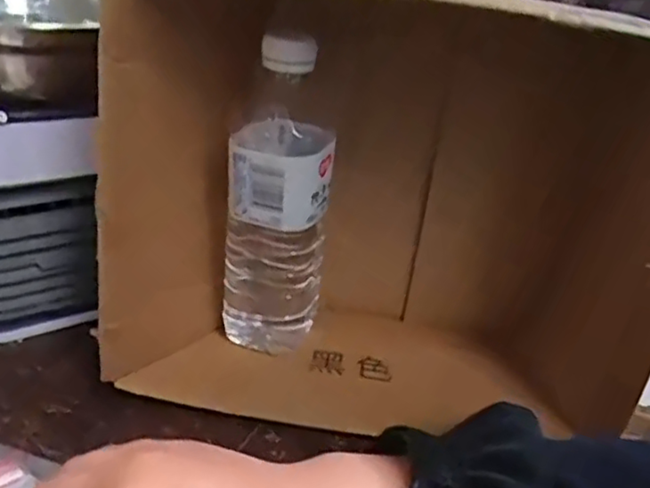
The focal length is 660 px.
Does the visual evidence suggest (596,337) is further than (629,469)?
Yes

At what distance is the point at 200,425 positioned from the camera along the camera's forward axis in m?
0.411

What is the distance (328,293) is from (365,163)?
17.2 centimetres

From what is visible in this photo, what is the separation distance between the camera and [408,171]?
0.495 metres

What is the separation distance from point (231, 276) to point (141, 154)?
0.357 ft

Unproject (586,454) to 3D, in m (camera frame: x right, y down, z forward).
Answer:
(0.134, 0.108, 0.341)

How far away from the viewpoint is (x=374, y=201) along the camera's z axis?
1.795 ft

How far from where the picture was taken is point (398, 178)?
510 mm

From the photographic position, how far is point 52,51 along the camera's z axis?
1.343 feet

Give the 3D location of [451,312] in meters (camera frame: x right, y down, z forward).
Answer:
(0.117, 0.063, 0.611)

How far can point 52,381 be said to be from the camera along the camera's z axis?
42.9cm

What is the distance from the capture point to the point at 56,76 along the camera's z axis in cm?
42.1

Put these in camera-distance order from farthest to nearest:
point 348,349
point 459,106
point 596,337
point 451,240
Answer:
point 596,337 > point 451,240 > point 348,349 > point 459,106

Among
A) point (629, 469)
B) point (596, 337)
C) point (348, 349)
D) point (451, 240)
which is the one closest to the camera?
point (629, 469)

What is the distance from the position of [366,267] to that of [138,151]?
0.287m

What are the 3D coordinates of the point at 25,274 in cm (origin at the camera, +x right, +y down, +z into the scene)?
(-20.3, 2.1, 45.0)

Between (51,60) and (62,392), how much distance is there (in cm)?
20.8

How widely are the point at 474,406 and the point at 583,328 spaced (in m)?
0.208

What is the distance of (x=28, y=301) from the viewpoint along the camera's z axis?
0.458 m

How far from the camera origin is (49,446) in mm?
383

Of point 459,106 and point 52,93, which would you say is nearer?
point 459,106

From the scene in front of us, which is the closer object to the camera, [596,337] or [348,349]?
[348,349]

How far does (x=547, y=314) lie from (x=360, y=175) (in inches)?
8.32
